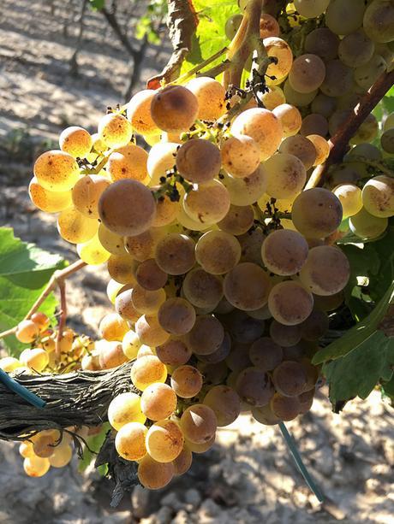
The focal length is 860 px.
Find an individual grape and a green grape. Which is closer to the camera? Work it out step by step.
Individual grape: pixel (127, 208), depth ~ 23.2 cm
Green grape: pixel (325, 270), depth ~ 25.7 cm
Compare the depths: 23.2 < 25.7
Closer to the camera: individual grape
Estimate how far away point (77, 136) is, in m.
0.276
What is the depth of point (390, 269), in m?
0.300
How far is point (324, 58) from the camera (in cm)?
29.5
